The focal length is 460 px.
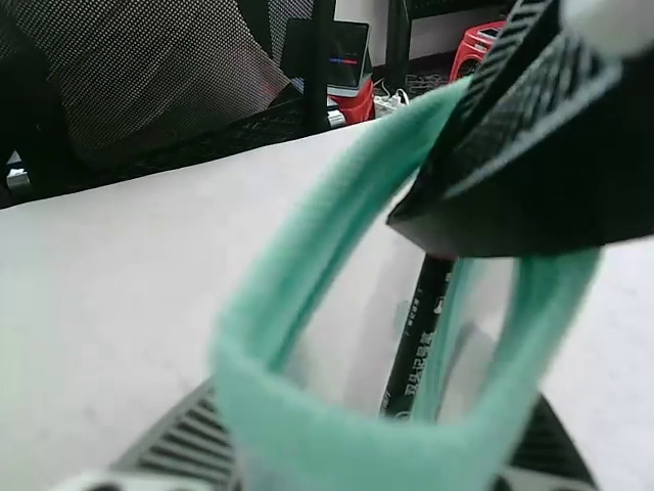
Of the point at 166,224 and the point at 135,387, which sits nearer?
the point at 135,387

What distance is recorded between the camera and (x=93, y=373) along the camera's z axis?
28.5 centimetres

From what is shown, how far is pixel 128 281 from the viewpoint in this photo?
344mm

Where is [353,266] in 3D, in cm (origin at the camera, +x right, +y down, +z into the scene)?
(2.0, 1.2, 33.1)

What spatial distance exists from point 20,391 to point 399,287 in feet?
0.803

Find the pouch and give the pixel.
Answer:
(306, 276)

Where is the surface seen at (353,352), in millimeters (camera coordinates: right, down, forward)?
(17, 61, 278)

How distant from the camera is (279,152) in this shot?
457mm

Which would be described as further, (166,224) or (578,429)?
(166,224)

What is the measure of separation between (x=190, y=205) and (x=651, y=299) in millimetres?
372

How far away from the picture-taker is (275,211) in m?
0.388

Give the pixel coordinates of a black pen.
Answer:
(419, 338)

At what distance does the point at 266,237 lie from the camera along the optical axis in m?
0.364

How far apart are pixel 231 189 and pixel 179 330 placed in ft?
0.521

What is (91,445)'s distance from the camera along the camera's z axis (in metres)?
0.250

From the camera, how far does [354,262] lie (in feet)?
1.095

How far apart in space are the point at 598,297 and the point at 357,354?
0.194 meters

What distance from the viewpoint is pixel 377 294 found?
31.1 centimetres
